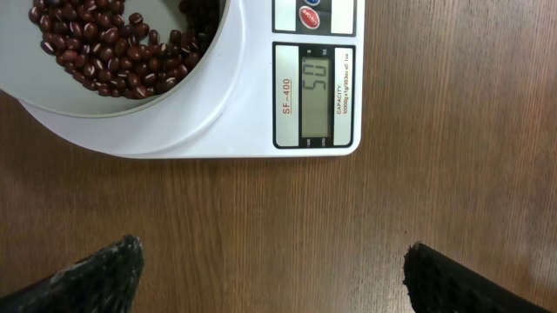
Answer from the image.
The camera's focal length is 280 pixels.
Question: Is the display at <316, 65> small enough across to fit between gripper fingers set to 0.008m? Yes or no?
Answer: no

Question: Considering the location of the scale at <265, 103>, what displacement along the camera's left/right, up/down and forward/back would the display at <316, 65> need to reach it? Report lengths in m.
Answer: left by 0.033m, down by 0.026m, back by 0.003m

